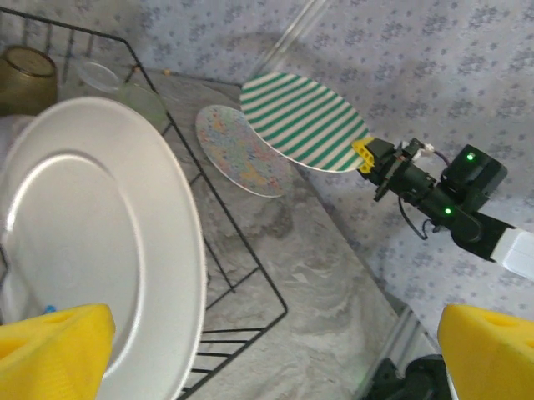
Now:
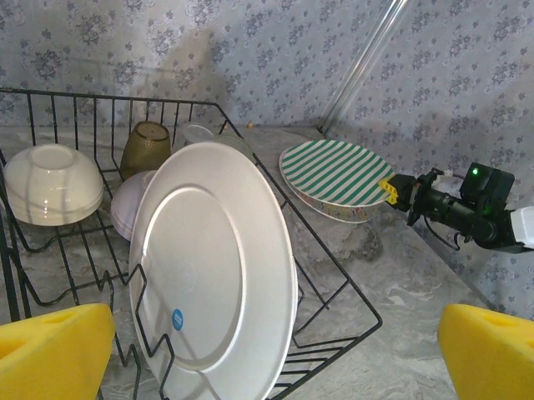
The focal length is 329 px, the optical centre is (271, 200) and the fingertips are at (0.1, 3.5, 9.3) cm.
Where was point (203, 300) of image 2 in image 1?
[86, 300]
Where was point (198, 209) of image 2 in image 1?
[87, 185]
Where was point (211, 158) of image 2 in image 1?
[107, 122]
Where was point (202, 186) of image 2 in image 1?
[92, 156]
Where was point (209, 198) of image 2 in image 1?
[102, 173]
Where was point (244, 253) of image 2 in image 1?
[143, 249]
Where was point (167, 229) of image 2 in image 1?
[42, 204]
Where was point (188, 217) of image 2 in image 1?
[71, 192]
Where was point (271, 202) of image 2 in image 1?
[182, 191]
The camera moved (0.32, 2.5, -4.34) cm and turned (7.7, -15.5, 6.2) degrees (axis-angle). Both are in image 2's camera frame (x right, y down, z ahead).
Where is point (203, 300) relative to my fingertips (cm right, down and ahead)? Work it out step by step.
Match in image 1: (86, 300)
Lens distortion: small
With the camera's turn undone = (86, 300) rotated by (-7.7, 15.5, -6.2) degrees = (197, 352)
Parallax in y = 352 - 300 = 52 px
Pixels from centre = 352 - 200 = 152 px
Depth = (focal length * move down - pixels from centre * move ahead) / parallax = (329 * 2.5 - 152 * (-4.34)) / 52 = (822.5 - (-659.68)) / 52 = 1482.18 / 52 = 28.5 cm
Right of the camera = (x - centre x) * depth / focal length = (203 - 271) * 28.5 / 329 = -5.9 cm
Down from the camera = (y - centre y) * depth / focal length = (300 - 200) * 28.5 / 329 = 8.7 cm
From the fingertips = (right, down, depth) - fingertips = (-5.9, 8.7, 28.5) - (0.1, 3.5, 9.3) = (-6.0, 5.2, 19.2) cm
Between the fingers? no
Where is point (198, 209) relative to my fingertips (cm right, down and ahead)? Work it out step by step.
Match in image 1: (87, 185)
Lens distortion: small
With the camera's turn undone = (87, 185) rotated by (-7.7, 15.5, -6.2) degrees = (192, 242)
Parallax in y = 242 - 209 = 33 px
Pixels from centre = 242 - 200 = 42 px
Depth = (focal length * move down - pixels from centre * move ahead) / parallax = (329 * 2.5 - 42 * (-4.34)) / 33 = (822.5 - (-182.28)) / 33 = 1004.78 / 33 = 30.4 cm
Right of the camera = (x - centre x) * depth / focal length = (198 - 271) * 30.4 / 329 = -6.7 cm
Down from the camera = (y - centre y) * depth / focal length = (209 - 200) * 30.4 / 329 = 0.8 cm
From the fingertips = (right, down, depth) - fingertips = (-6.7, 0.8, 30.4) - (0.1, 3.5, 9.3) = (-6.8, -2.7, 21.1) cm
Between the fingers? no
